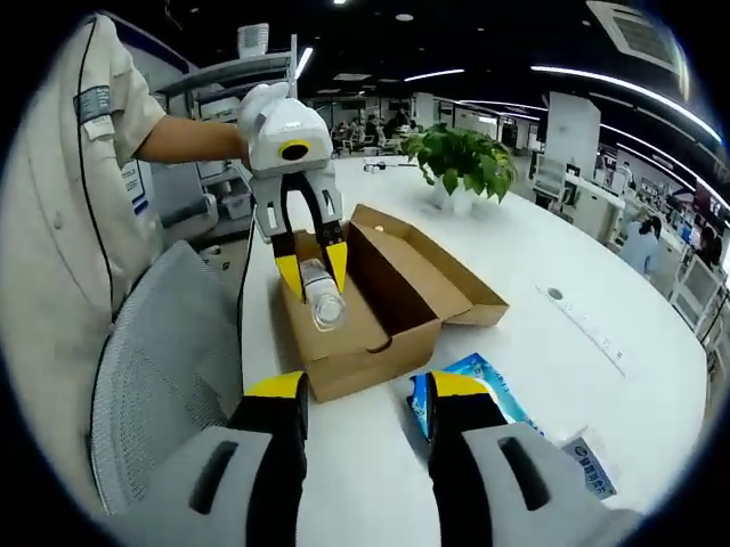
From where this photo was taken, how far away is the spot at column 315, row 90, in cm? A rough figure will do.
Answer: 502 centimetres.
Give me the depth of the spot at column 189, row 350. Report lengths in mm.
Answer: Roughly 253 millimetres.
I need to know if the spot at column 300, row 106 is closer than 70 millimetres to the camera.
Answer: No.
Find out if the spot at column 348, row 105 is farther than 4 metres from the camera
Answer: Yes.
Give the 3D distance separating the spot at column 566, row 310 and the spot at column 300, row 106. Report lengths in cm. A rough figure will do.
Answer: About 55 centimetres apart.
